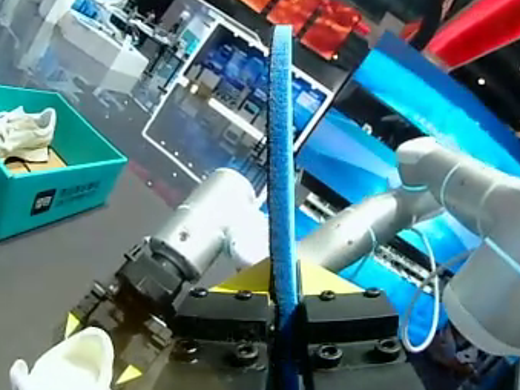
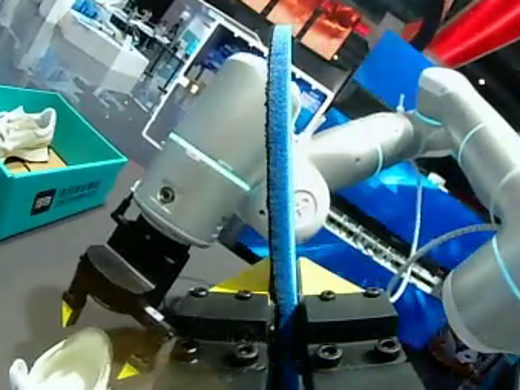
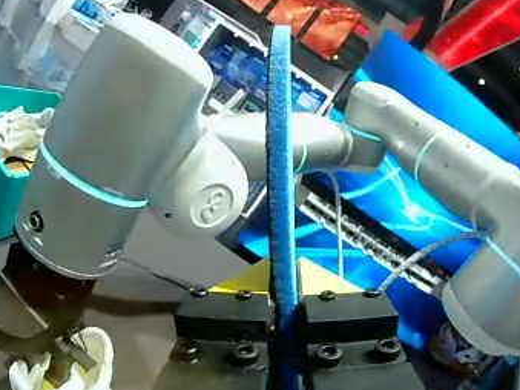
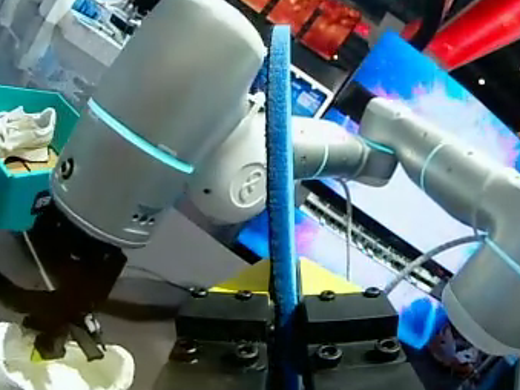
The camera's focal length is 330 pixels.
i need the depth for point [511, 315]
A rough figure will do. 23 centimetres
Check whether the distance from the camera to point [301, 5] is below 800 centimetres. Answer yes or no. yes
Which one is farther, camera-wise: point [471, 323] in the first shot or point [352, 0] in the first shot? point [352, 0] in the first shot
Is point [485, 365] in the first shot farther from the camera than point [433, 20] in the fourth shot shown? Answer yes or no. no
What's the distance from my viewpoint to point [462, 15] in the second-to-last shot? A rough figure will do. 339 centimetres
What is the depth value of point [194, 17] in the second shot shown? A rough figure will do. 527 centimetres
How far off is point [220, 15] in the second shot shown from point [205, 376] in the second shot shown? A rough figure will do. 614 centimetres
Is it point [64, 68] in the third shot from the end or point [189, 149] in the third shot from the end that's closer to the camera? point [189, 149] in the third shot from the end
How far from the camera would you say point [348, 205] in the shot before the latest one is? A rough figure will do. 235 centimetres
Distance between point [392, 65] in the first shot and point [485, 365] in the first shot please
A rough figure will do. 287 centimetres
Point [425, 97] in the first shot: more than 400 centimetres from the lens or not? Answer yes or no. no
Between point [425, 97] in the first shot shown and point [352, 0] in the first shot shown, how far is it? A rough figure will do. 416 centimetres
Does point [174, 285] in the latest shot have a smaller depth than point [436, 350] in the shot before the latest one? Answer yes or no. yes
